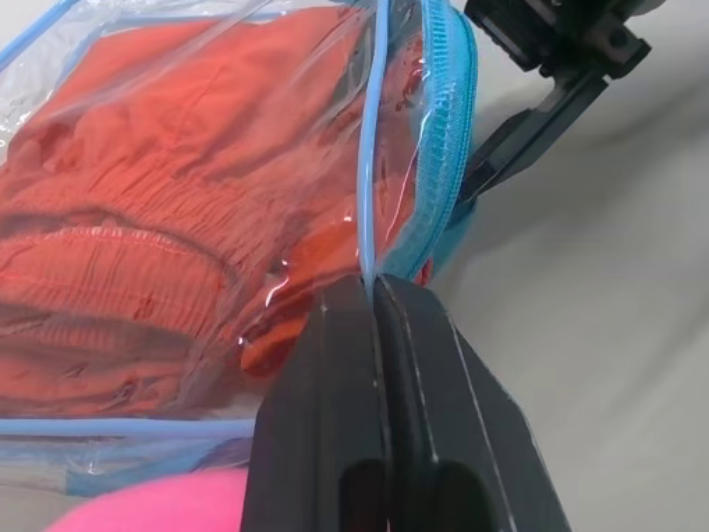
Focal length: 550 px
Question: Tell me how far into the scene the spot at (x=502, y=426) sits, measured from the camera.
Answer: 62 millimetres.

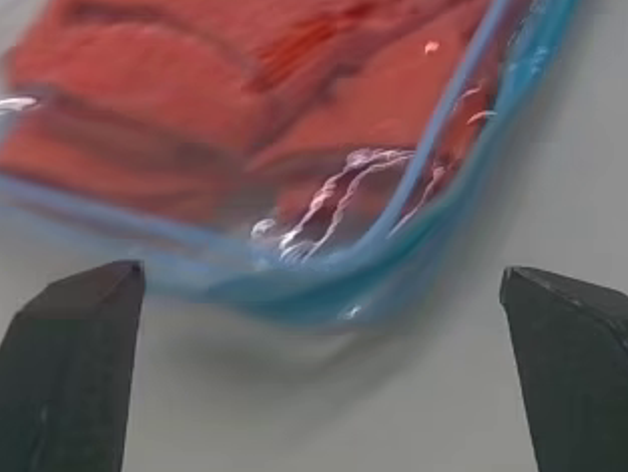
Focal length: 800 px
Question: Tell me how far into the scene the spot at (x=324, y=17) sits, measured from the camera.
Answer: 220 millimetres.

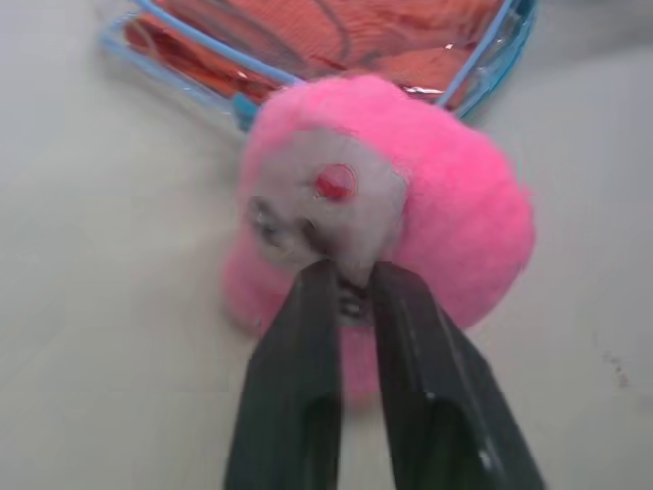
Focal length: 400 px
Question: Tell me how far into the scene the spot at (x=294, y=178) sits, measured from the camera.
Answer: 93 millimetres.

